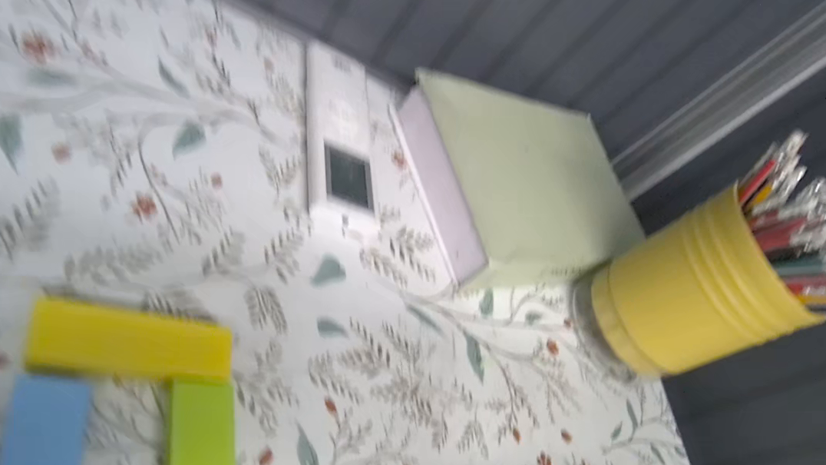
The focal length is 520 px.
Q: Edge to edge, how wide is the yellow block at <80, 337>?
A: 0.030 m
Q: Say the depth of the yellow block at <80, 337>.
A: 0.233 m
